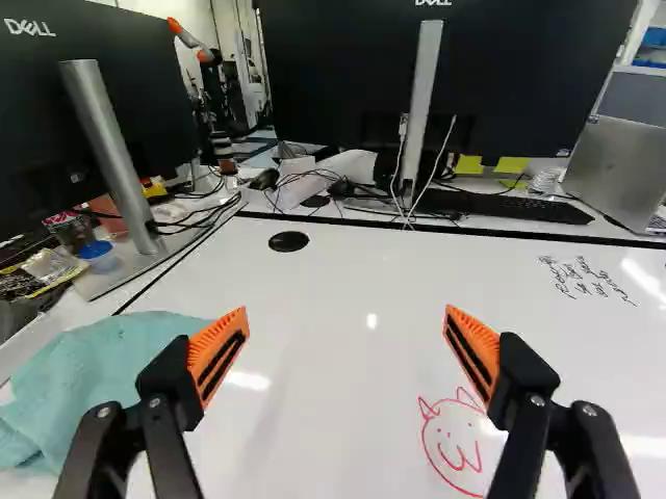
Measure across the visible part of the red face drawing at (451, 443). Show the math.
Real span ≈ 5.4 cm
Edges: (424, 446), (477, 441)
Span in pixels = √((477 - 424)² + (446 - 441)²) = 53 px
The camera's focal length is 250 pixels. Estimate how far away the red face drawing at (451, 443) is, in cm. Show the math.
Distance from the camera = focal length · real span / span in pixels = 250 · 5.4 / 53 = 25.5 cm
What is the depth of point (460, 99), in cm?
51.4
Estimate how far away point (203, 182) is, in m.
0.929
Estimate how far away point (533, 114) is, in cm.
52.8
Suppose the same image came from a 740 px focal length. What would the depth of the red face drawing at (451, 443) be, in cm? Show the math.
Distance from the camera = focal length · real span / span in pixels = 740 · 5.4 / 53 = 75.4 cm
